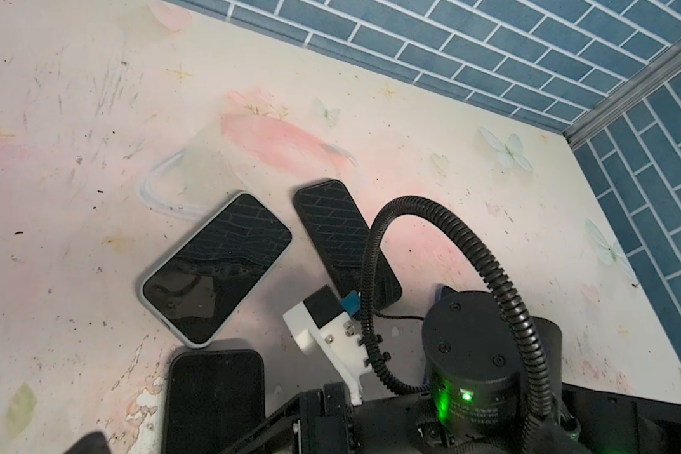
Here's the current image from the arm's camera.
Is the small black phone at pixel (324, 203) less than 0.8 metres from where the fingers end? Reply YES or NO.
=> YES
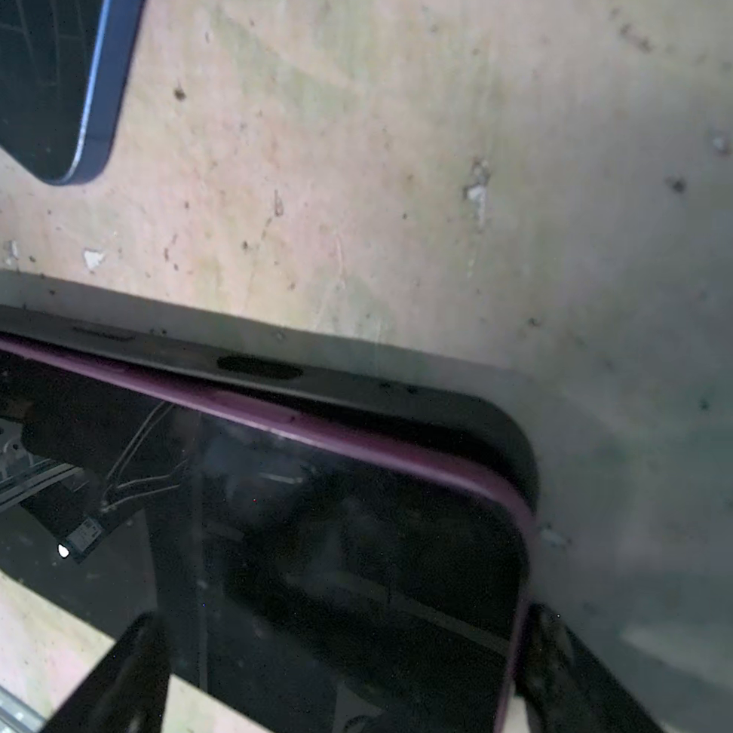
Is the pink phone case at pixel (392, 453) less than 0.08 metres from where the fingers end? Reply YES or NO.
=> YES
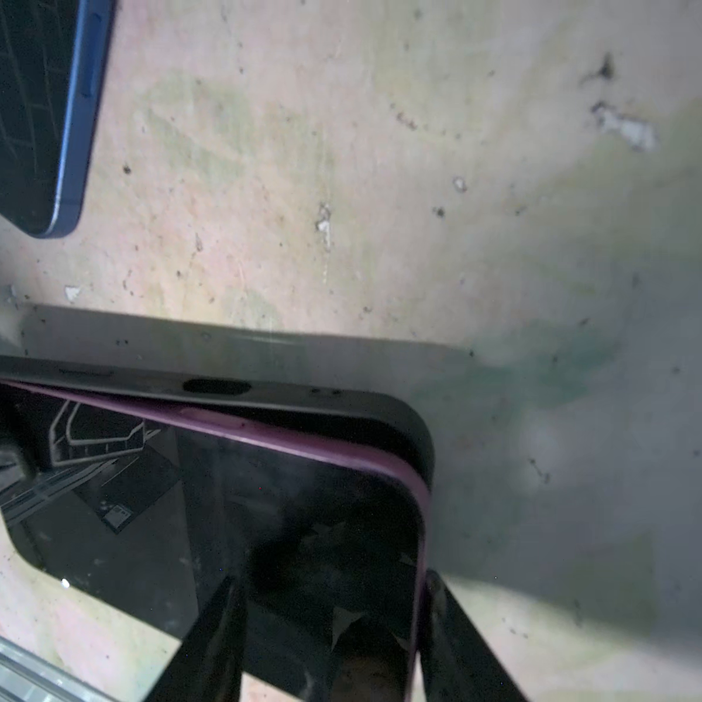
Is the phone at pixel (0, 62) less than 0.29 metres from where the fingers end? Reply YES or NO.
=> YES
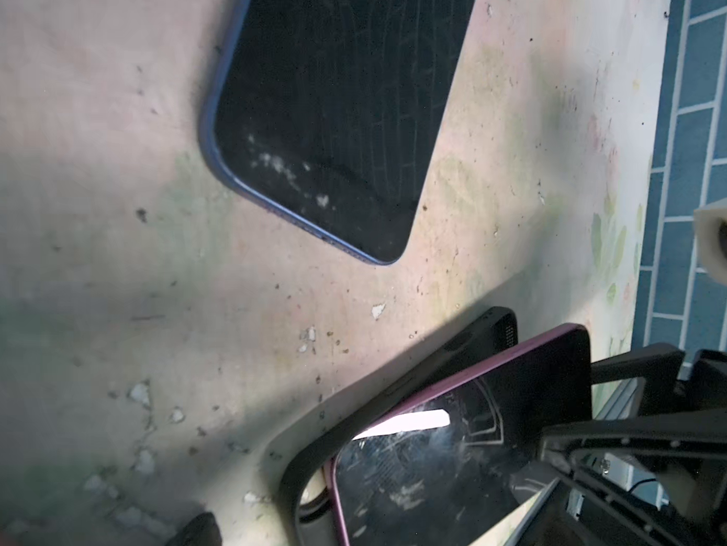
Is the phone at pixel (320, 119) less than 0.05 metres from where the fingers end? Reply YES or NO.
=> NO
